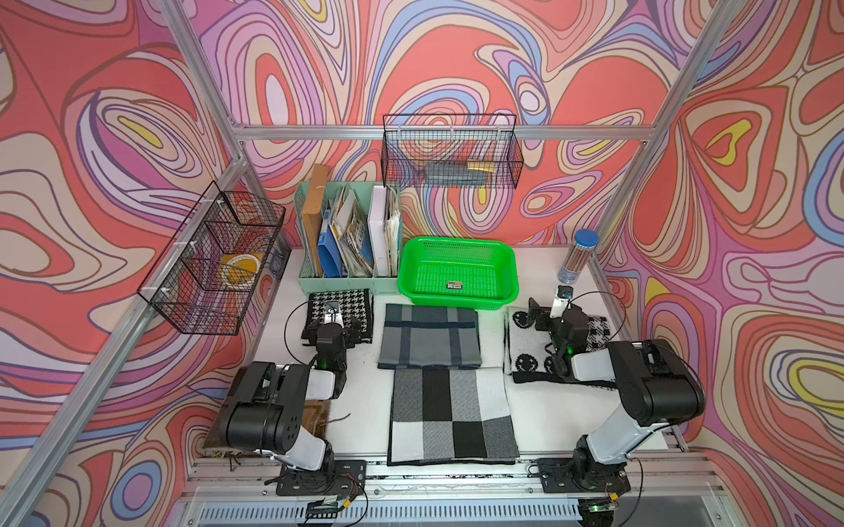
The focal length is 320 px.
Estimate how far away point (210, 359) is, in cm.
84.0
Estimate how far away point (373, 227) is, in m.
0.945
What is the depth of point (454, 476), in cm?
76.3
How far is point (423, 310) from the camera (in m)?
1.002
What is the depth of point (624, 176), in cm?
103.6
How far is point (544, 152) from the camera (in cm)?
99.1
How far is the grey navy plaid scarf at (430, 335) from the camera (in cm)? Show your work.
Opposite edges: (381, 335), (479, 335)
Real size ≈ 30.0 cm
Size in the image = 479 - 381 = 98 px
Depth = focal length · real size / size in the image = 320 · 30.0 / 98 = 98.0 cm
